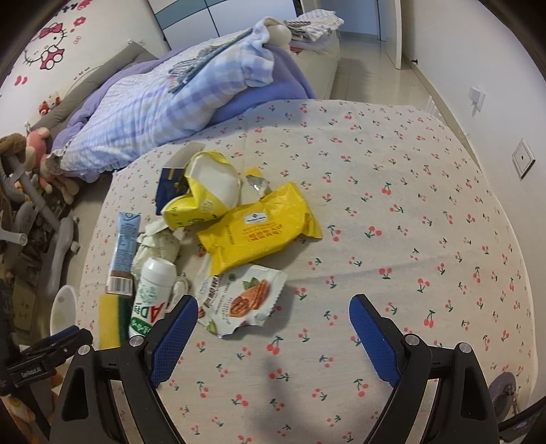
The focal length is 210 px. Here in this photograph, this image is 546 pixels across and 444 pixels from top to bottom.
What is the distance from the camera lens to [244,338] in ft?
0.60

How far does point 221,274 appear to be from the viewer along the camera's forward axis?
0.19 metres

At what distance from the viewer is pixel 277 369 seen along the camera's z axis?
0.542 feet

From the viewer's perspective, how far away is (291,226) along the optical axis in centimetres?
20.8

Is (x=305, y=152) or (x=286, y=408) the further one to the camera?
(x=305, y=152)

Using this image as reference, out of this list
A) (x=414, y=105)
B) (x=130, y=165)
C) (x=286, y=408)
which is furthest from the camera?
(x=414, y=105)

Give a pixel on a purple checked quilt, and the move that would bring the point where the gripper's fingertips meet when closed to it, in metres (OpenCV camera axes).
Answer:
[177,96], offset (-0.178, -0.300, 0.159)

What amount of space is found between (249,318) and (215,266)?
0.184 ft

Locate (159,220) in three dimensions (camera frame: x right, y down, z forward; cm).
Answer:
(-12.9, -2.2, 20.9)

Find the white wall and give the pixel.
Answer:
[495, 85]

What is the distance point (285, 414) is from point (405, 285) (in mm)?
167

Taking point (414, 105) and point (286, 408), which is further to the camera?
point (414, 105)

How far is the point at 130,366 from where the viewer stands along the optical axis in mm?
52

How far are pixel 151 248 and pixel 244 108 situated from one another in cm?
29.9

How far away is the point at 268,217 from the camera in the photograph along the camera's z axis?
22.5 cm

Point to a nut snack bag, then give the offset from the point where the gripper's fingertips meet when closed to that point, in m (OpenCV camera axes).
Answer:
(242, 297), offset (-0.030, 0.015, 0.054)

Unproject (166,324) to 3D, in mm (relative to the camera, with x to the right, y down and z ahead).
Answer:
(-49, 37, 80)

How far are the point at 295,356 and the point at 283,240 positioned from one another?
0.11 meters

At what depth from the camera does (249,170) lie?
0.26 m

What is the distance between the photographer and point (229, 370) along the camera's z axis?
171 millimetres
